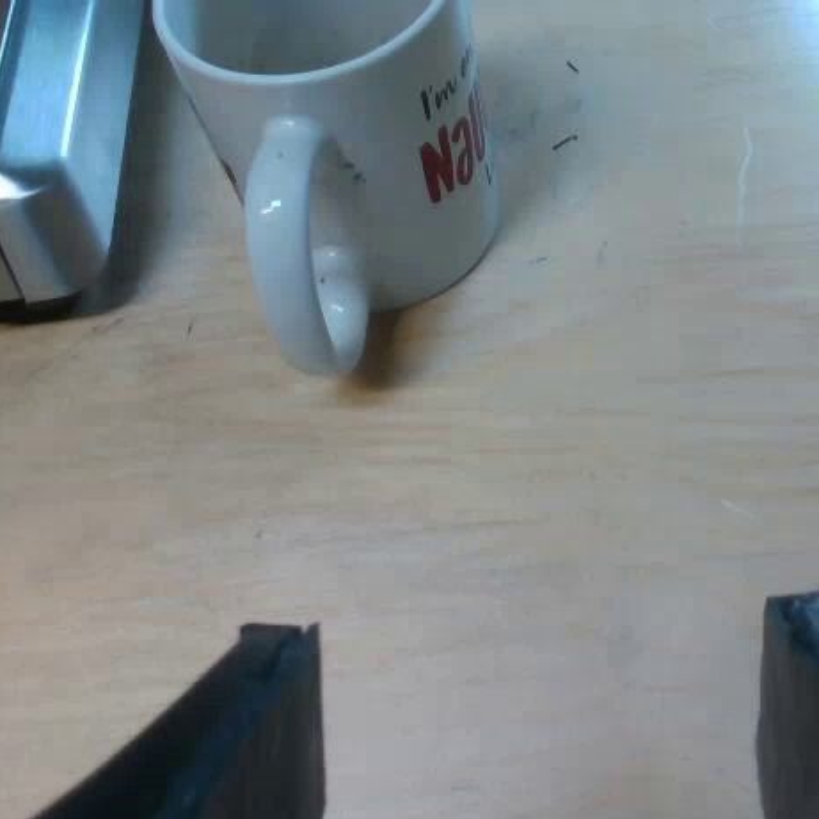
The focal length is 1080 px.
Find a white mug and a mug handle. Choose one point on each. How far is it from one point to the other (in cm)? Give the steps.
White mug: pixel (340, 107), depth ≈ 27.8 cm
Mug handle: pixel (313, 288), depth ≈ 28.0 cm
Offset across the image ≈ 4.6 cm
Depth offset = 28.0 - 27.8 = 0.2 cm
Distance = √(offset across the image² + depth offset²) = √(4.6² + 0.2²) = 4.6 cm
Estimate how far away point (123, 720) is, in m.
0.290
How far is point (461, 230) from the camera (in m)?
0.338
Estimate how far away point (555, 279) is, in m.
0.351
